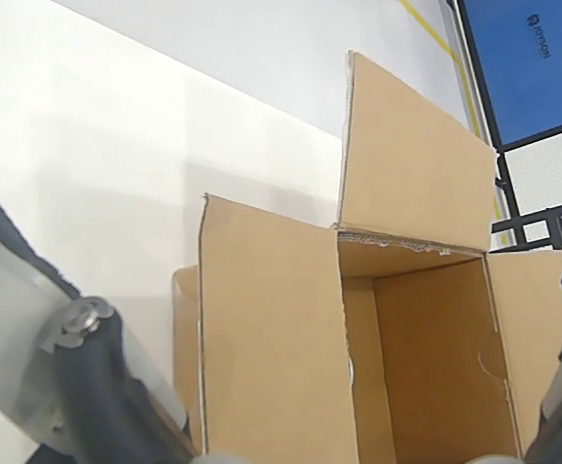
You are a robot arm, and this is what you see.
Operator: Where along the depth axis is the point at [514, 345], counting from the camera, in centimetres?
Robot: about 51.0 cm
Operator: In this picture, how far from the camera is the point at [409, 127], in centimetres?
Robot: about 36.6 cm
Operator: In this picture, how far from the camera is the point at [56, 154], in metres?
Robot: about 0.355 m
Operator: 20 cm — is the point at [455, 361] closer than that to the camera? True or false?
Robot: false
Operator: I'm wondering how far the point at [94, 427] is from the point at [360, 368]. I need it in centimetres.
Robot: about 52.3 cm
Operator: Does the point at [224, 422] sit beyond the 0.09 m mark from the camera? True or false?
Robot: true
